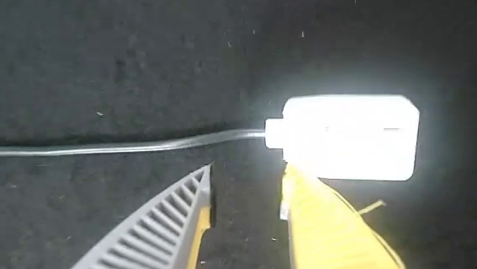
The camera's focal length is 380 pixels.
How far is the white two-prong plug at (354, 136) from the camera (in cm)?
14.8
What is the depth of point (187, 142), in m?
0.17
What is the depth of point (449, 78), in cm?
15.9
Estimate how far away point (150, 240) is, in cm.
9.3
